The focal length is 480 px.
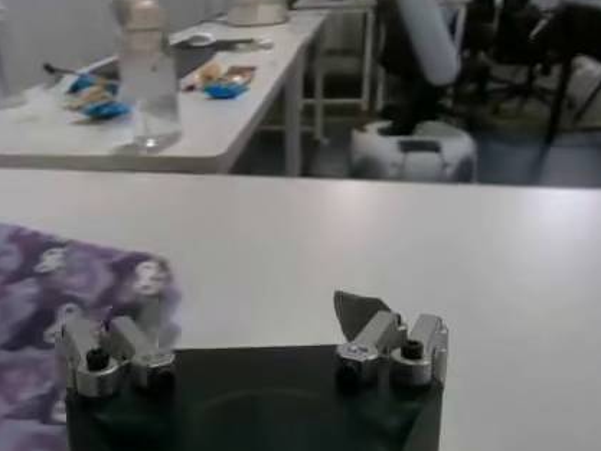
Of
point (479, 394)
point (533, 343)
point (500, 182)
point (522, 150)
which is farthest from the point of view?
point (522, 150)

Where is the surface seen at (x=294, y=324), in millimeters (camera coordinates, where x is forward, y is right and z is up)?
(336, -5, -70)

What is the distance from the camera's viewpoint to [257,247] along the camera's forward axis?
1.401ft

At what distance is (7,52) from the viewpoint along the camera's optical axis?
887 millimetres

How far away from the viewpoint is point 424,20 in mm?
1964

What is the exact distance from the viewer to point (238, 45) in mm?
1463

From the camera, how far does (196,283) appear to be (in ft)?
1.247

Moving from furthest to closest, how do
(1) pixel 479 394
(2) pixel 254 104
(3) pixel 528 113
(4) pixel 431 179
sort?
(3) pixel 528 113 > (4) pixel 431 179 > (2) pixel 254 104 > (1) pixel 479 394

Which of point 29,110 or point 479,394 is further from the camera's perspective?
point 29,110

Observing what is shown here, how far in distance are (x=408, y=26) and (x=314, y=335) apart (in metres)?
1.935

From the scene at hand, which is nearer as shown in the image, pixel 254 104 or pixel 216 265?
pixel 216 265

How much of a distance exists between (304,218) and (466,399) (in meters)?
0.239

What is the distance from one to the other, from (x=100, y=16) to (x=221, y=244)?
8.734 feet

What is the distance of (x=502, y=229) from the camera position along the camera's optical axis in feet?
1.473

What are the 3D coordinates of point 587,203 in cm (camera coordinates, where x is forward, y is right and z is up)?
(49.3, 27.9, 2.1)

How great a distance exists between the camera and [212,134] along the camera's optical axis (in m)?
0.712

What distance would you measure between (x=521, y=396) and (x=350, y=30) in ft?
16.917

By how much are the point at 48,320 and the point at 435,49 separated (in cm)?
202.2

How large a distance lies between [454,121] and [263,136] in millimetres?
1282

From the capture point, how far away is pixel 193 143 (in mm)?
679

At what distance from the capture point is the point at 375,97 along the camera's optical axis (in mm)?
3795

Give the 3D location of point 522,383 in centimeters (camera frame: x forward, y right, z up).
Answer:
(29.0, 12.9, -9.3)

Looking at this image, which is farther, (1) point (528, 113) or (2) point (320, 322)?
(1) point (528, 113)
